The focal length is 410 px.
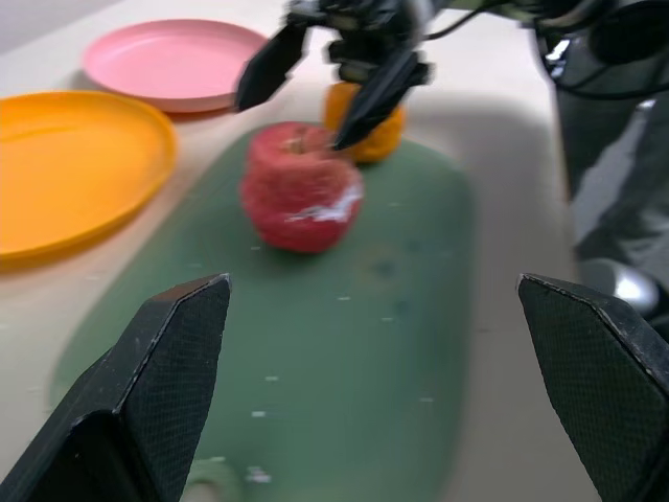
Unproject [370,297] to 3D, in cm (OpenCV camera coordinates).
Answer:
(2.2, 2.7, 25.4)

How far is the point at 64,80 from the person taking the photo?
416 mm

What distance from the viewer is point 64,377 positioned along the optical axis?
0.682ft

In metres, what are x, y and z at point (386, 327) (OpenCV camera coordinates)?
(0.030, 0.043, 0.239)

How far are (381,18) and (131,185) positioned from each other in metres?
0.211

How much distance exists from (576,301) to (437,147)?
1.047 ft

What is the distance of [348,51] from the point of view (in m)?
0.266

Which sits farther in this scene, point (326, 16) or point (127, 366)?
point (326, 16)

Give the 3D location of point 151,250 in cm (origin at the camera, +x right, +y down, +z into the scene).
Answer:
(-12.0, -0.2, 27.0)

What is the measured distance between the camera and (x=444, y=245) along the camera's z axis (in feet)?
0.947

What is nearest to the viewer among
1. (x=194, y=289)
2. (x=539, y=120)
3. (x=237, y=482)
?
(x=194, y=289)

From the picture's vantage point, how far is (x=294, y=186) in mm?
228

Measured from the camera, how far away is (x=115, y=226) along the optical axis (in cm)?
28.4

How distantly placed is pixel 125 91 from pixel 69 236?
178 millimetres

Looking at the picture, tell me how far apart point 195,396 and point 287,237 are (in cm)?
17.2

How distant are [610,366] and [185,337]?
0.239ft

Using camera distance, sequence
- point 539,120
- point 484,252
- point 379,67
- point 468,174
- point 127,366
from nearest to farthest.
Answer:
point 127,366, point 379,67, point 484,252, point 468,174, point 539,120

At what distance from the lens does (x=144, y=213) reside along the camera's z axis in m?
0.295

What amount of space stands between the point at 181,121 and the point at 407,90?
23.6cm

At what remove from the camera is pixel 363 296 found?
254 millimetres

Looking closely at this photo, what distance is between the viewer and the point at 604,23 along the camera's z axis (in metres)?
0.312

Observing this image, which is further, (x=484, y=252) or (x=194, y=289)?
(x=484, y=252)

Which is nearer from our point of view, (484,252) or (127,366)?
(127,366)
